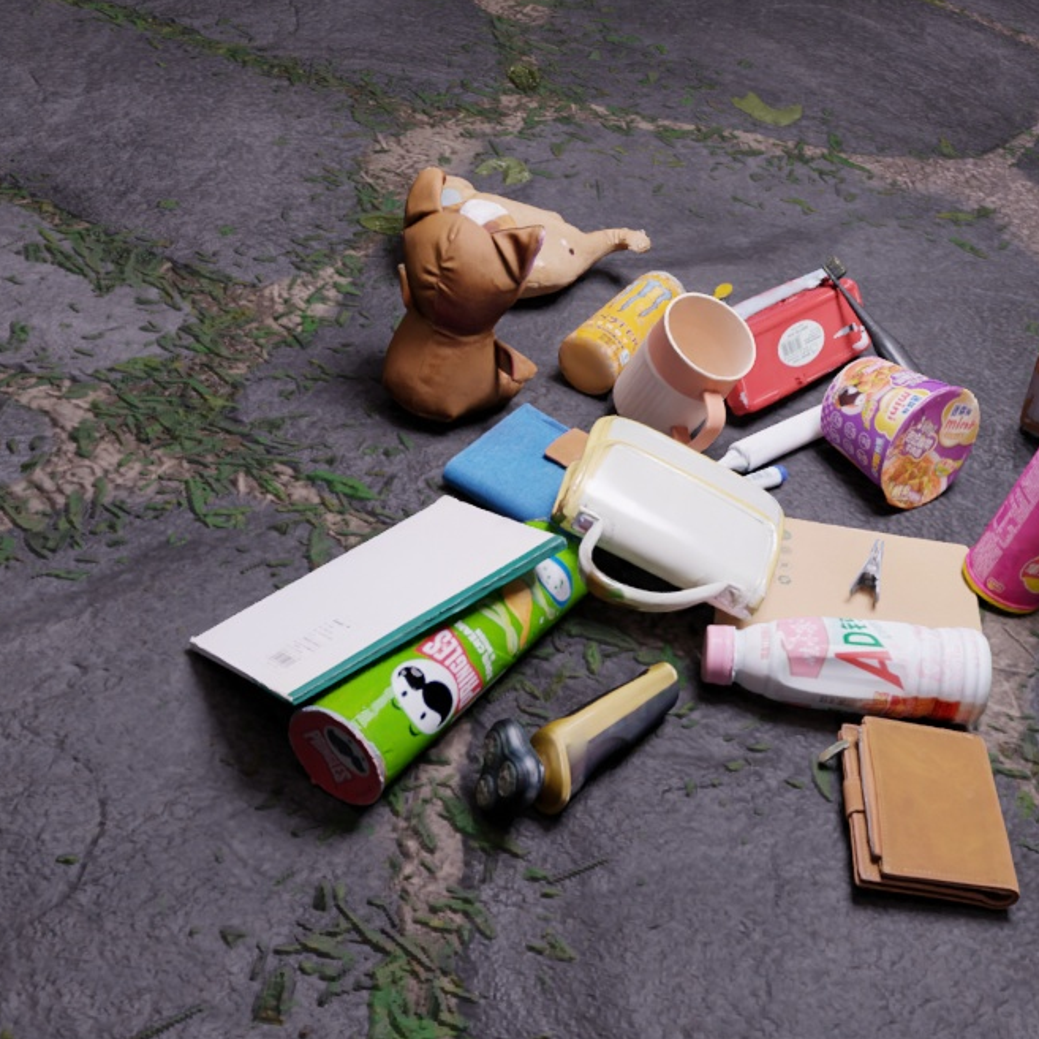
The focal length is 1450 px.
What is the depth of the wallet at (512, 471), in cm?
112.9
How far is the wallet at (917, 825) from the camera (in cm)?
94.5
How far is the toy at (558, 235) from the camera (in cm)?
134.8
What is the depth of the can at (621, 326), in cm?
128.8
